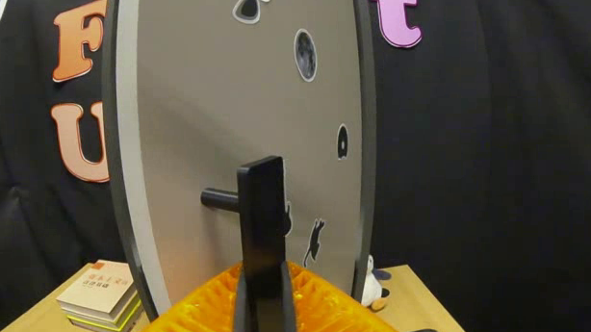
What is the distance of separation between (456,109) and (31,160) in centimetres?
143.0

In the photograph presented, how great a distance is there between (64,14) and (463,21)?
4.456 feet

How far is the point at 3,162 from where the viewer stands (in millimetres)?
745

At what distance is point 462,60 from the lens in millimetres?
859

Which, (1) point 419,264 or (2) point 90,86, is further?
(1) point 419,264

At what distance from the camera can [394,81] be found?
865 mm

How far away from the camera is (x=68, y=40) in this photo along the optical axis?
29.57 inches

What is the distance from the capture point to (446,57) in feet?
2.811

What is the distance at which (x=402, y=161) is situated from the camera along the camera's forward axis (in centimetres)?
91.2

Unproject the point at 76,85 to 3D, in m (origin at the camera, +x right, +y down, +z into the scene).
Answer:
(-0.680, -0.273, 0.779)

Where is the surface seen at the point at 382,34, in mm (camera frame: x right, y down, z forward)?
(267, -439, 834)

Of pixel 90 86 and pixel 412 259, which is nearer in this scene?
pixel 90 86

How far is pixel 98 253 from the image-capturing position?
0.906 meters

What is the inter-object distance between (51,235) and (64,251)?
0.277 feet

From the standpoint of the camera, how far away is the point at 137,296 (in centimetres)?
63.5

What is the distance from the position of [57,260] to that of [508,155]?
1634 mm

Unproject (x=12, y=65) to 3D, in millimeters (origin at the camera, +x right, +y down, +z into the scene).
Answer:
(-1005, -378, 727)

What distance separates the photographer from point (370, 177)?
404mm

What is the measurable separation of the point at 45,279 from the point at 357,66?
50.10 inches

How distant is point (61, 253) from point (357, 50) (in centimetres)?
118.5
